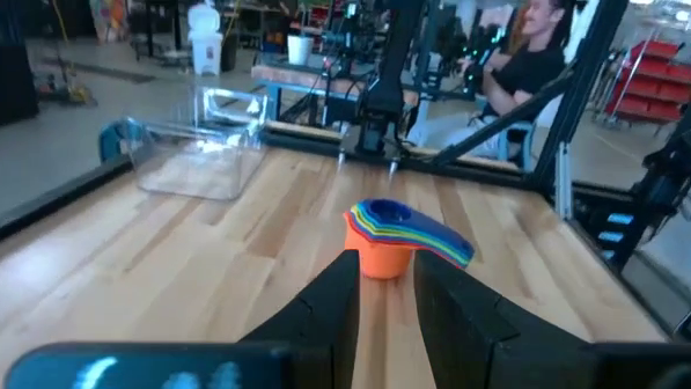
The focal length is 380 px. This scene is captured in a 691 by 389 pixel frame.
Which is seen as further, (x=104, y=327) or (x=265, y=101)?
(x=265, y=101)

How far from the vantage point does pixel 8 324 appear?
1.013ft

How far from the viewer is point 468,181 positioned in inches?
30.11

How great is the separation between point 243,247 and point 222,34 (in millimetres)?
4255

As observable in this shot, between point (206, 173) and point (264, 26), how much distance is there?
13.248 ft

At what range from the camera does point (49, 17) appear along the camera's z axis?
3782 millimetres

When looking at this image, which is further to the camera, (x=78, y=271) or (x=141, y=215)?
(x=141, y=215)

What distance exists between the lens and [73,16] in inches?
157.74

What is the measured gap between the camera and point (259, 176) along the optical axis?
64.4 centimetres

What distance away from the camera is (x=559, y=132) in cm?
71.4

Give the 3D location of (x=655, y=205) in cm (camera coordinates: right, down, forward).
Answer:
(64.4, 2.3, 75.1)

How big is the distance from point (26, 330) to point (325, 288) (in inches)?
13.90

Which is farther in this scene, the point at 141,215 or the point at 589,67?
the point at 589,67

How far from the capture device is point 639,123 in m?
3.860

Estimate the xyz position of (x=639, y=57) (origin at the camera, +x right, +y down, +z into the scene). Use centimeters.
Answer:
(293.9, -137.2, 365.0)

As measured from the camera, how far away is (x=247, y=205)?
1.786 ft

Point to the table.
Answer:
[296,257]
